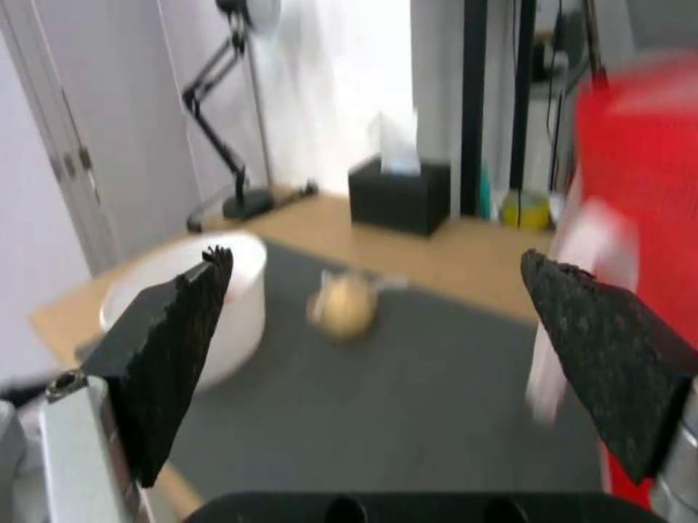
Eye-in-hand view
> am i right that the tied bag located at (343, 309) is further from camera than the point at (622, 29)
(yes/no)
no
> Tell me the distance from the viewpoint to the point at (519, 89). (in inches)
roughly 48.3 inches
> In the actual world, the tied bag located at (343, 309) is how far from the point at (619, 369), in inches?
roughly 17.6 inches
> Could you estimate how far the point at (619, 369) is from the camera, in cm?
roughly 8.3 centimetres
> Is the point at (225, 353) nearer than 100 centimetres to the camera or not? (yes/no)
yes
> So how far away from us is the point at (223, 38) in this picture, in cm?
roughly 108.1 centimetres
